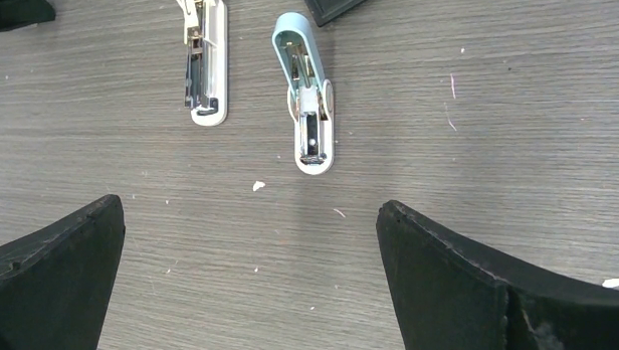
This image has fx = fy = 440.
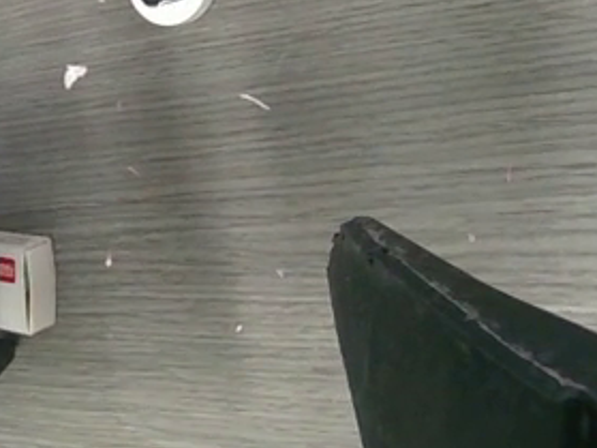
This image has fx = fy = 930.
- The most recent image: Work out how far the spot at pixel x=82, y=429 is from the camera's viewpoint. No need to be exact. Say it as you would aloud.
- Thirty-three centimetres.
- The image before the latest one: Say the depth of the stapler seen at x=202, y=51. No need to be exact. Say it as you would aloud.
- Thirty-two centimetres.
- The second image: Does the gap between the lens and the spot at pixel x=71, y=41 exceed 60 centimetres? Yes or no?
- No.
